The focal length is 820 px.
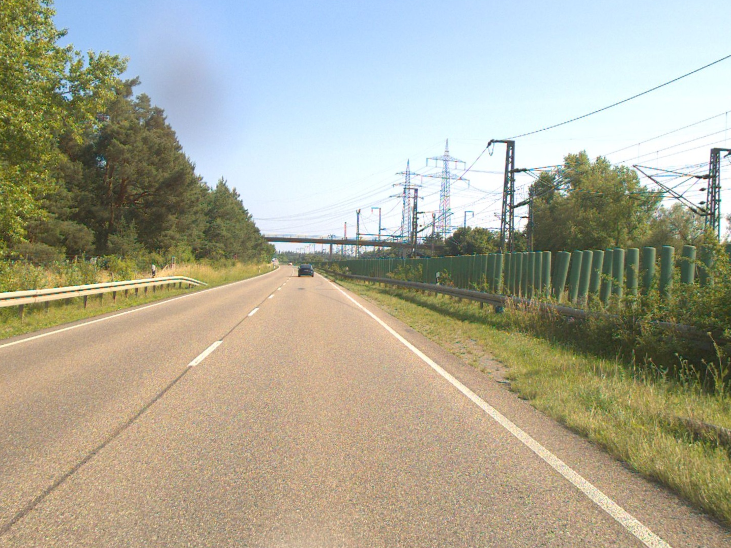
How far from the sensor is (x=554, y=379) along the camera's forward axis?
34.9 ft

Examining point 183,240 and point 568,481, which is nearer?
point 568,481

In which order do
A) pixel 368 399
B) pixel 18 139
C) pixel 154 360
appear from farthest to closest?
pixel 18 139, pixel 154 360, pixel 368 399

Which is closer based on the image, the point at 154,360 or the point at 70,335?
the point at 154,360

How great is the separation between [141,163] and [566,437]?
67.3m

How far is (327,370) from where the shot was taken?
39.2ft

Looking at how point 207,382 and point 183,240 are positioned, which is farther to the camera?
point 183,240

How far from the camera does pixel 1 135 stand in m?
30.9

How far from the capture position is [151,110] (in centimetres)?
7548

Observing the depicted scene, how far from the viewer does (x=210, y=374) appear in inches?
445

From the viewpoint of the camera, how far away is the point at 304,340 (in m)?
16.5

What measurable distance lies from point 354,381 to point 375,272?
47082mm

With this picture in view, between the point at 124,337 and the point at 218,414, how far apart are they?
29.2ft

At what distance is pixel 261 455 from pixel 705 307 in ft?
24.7

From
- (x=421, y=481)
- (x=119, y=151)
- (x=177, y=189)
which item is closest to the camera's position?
(x=421, y=481)

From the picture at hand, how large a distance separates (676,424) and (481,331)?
12.2m

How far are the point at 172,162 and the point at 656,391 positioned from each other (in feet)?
208

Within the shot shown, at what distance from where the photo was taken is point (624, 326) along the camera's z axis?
1402 cm

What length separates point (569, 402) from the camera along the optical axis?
8793mm

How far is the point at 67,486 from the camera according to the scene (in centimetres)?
547

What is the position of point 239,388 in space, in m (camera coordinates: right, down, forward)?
(-1.54, 1.33, 10.02)

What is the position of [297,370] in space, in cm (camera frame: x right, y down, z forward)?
(-99, 133, 1188)

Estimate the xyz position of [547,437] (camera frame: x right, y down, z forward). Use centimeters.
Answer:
(163, 141, 748)
